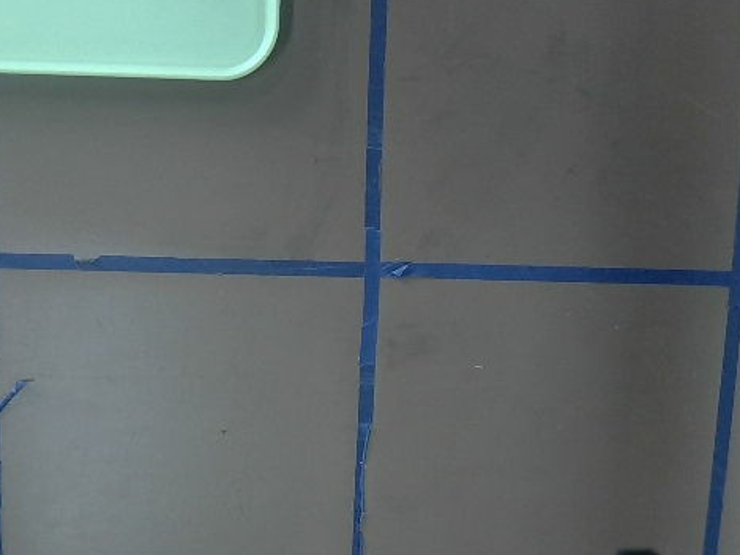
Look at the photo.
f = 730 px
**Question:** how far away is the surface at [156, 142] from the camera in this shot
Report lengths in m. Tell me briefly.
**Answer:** Along the camera's viewing axis, the surface at [156, 142] is 0.452 metres out.

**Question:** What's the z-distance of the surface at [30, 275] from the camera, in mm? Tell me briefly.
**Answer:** In camera coordinates, the surface at [30, 275] has a depth of 454 millimetres.

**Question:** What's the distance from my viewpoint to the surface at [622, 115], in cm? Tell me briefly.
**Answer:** Seen from the camera, the surface at [622, 115] lies at a depth of 47.0 centimetres.

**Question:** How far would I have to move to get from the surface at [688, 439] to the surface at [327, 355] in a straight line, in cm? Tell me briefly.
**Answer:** The 3D distance between the surface at [688, 439] and the surface at [327, 355] comes to 24.6 centimetres.

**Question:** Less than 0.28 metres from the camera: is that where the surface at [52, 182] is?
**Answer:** No.

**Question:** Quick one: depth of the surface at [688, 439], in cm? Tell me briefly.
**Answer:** Along the camera's viewing axis, the surface at [688, 439] is 49.2 centimetres out.

